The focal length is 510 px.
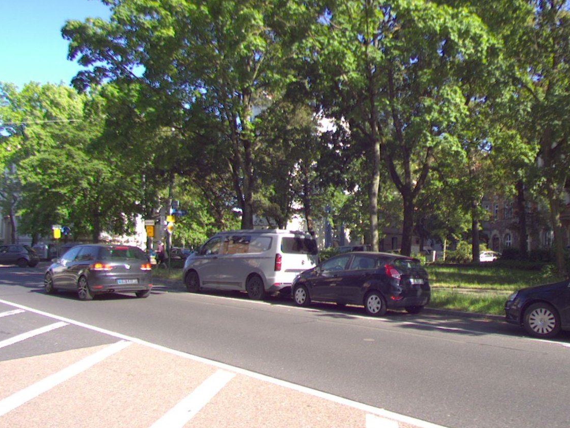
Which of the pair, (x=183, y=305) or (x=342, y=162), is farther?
(x=342, y=162)

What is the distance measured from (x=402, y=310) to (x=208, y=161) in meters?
21.9

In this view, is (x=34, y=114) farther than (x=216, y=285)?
Yes

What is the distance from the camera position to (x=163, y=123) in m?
21.4

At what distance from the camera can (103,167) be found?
1504 inches

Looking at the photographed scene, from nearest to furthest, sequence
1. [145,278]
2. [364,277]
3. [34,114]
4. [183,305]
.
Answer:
[364,277] < [183,305] < [145,278] < [34,114]

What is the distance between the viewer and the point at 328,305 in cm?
1286

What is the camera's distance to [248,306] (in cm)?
1223

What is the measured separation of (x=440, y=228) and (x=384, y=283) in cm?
3235

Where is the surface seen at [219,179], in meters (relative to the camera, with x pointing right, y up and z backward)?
(-4.00, 2.08, -32.85)

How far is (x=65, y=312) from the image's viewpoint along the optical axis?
35.5 feet

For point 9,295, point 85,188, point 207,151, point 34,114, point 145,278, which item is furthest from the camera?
point 34,114

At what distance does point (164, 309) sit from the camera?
11.5m

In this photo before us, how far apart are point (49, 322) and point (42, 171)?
113 feet

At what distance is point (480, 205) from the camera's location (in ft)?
77.9

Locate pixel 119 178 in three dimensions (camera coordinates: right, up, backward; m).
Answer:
(-12.64, 2.64, -41.91)

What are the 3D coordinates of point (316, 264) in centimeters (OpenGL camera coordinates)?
(81, -125, -1290)

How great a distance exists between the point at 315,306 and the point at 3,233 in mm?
74559

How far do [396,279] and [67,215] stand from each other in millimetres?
45841

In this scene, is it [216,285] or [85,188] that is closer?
[216,285]

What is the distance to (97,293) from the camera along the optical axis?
13313mm

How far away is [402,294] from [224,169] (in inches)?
868

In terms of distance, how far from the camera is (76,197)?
43.7 m
